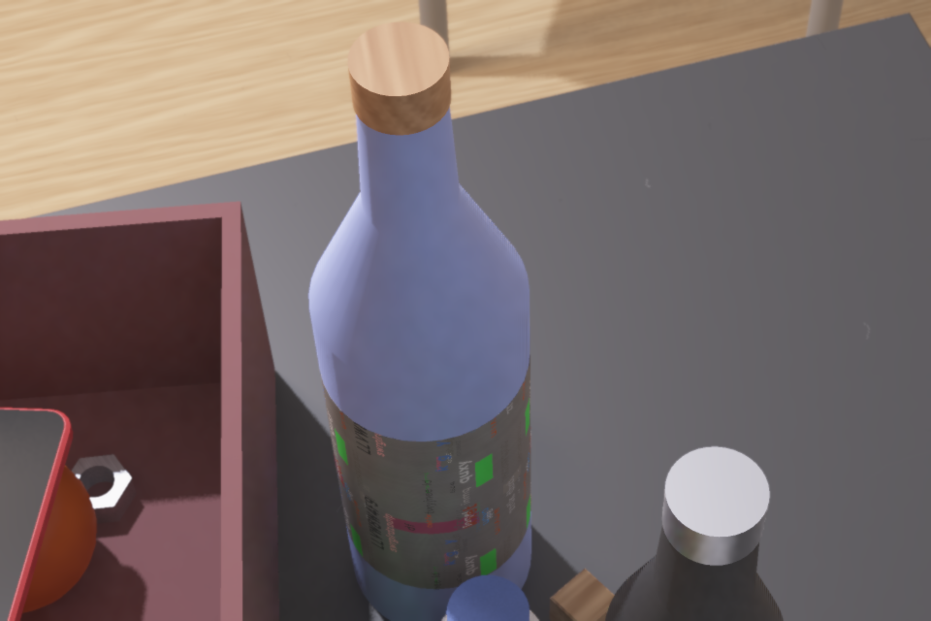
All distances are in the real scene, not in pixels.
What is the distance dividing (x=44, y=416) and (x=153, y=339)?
7.8 centimetres

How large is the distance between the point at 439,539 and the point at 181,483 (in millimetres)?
157

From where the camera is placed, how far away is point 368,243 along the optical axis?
1.938ft

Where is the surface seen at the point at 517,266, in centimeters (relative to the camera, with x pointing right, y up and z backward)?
(1.8, 1.5, -62.8)

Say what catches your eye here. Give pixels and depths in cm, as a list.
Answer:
- nut [111,473]: 79.8 cm

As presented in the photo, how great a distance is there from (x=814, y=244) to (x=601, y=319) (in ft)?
0.364

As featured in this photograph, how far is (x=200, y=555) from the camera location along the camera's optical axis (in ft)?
2.568

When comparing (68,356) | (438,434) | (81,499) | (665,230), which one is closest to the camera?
(438,434)

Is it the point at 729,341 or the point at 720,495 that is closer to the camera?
the point at 720,495

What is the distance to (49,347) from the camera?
0.803 m

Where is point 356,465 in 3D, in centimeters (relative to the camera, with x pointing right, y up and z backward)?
(-4.0, -5.7, -67.3)

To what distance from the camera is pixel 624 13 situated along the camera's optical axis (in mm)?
1933

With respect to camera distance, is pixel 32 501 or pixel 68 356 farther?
pixel 68 356

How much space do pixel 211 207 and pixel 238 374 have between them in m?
0.083

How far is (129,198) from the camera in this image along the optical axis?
905 mm

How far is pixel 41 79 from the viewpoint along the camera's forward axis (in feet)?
6.246

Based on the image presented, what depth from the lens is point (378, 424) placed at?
63.7 cm

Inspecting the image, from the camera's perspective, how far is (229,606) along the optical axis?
0.638 m
